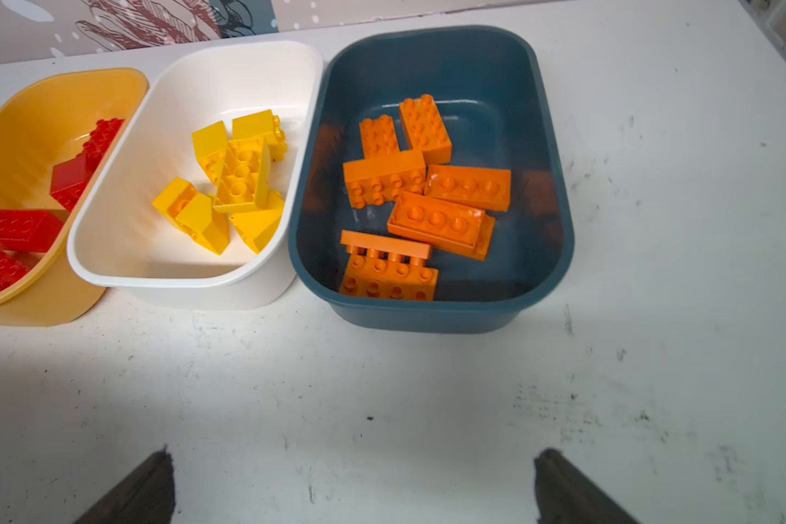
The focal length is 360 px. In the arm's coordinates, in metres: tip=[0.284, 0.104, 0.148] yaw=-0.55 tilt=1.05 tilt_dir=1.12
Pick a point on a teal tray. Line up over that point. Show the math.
Teal tray: pixel (511, 81)
Going straight down, the gripper lands at: (396, 495)
Gap right in the image ≈ 0.115 m
Gap up in the image ≈ 0.272 m
Image right, in the arm's axes = (cos(yaw), sin(yaw)) = (cos(-0.55), sin(-0.55)) = (0.853, -0.523)
Image up, in the arm's axes = (-sin(yaw), cos(yaw)) = (0.523, 0.853)
Move = gap right · image right + gap up · image up = 0.115 · (0.853, -0.523) + 0.272 · (0.523, 0.853) = (0.240, 0.172) m
Target = tip + move = (0.284, 0.104) + (0.240, 0.172) = (0.524, 0.276) m
Length of the move = √(0.240² + 0.172²) = 0.295 m
Lined up before moving (within 0.02 m)? 0.295 ≥ 0.02, so no
